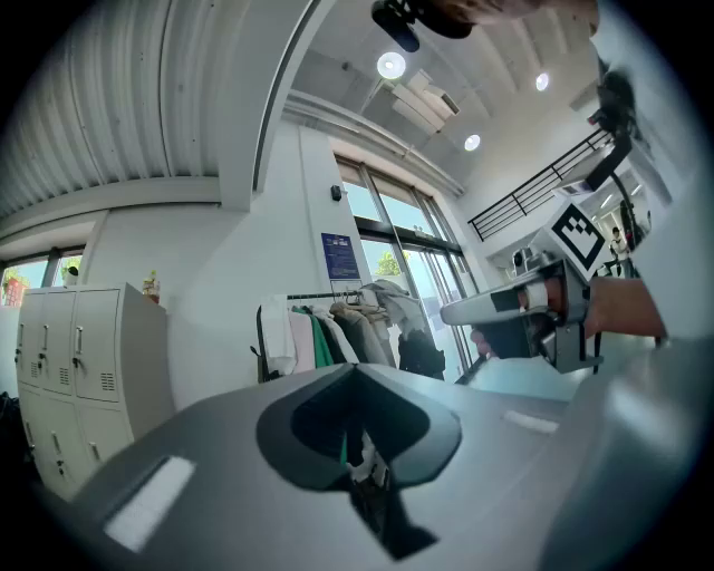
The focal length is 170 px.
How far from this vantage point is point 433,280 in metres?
2.924

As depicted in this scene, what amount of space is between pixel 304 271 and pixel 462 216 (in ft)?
20.373

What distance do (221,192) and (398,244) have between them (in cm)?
231.8

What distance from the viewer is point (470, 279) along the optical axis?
4.035 meters

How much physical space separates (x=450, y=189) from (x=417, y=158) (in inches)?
89.93

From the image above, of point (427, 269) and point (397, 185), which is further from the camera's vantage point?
point (397, 185)

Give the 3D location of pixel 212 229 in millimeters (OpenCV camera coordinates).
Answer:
(-1048, -402, 956)

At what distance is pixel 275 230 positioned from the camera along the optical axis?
123.7cm

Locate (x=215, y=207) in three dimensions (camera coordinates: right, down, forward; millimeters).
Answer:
(-1115, -604, 1018)

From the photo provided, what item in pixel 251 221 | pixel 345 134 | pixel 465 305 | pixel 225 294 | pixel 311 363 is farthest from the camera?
pixel 345 134

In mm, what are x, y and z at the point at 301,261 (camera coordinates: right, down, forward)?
(-436, -180, 1253)

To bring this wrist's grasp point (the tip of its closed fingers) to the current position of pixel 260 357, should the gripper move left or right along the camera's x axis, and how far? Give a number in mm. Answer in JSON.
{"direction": "left", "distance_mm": 454}

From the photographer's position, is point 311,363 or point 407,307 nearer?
point 311,363

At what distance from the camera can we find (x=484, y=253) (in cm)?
475.7

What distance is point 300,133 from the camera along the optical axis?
6.861ft

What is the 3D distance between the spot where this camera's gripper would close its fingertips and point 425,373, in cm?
128.2

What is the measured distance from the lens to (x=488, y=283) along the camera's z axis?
384.9 centimetres

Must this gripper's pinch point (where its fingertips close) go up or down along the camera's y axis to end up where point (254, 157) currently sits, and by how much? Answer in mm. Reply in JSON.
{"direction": "up", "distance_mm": 860}

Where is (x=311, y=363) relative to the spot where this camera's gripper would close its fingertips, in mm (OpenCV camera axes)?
(-185, 245, 485)

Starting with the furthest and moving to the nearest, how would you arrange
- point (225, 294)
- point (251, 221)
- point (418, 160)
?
1. point (418, 160)
2. point (251, 221)
3. point (225, 294)

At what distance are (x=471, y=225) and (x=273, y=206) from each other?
6.384 meters

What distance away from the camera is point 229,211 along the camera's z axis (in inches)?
42.31

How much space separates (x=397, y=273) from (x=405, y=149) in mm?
3518

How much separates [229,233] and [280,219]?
43.9 centimetres

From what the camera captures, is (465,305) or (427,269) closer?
(465,305)

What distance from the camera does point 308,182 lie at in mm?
1667

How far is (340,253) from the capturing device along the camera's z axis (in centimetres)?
148.1
